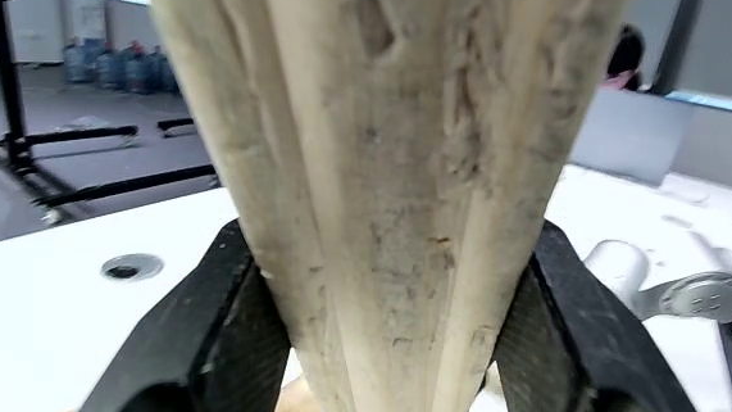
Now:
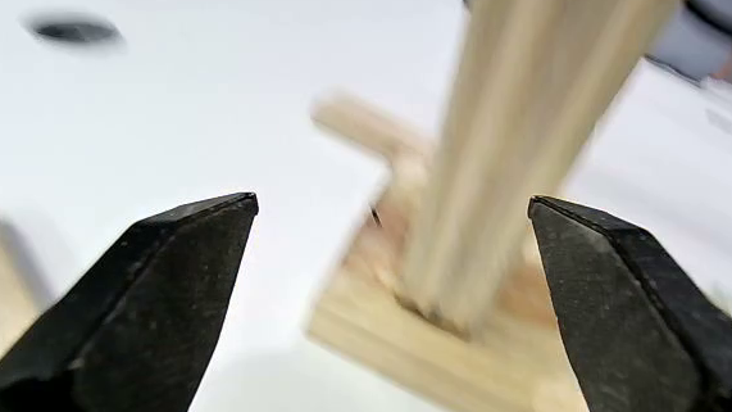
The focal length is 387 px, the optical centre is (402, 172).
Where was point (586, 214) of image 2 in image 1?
on the gripper
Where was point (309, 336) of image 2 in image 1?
out of view
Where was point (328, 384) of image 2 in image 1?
out of view
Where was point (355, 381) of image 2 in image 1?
out of view
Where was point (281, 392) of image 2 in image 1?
out of view
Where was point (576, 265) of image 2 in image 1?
on the gripper
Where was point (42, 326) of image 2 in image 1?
on the gripper
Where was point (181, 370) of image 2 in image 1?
on the gripper
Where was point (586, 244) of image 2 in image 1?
on the gripper
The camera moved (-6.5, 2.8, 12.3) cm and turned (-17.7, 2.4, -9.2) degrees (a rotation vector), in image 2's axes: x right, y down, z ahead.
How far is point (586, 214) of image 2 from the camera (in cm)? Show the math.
Match in image 1: it moves with the camera, so can't triangulate
Depth by eye ≈ 8.2 cm
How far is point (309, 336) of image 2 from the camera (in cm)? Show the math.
Match in image 1: out of view, so can't triangulate
Depth by eye ≈ 17.3 cm
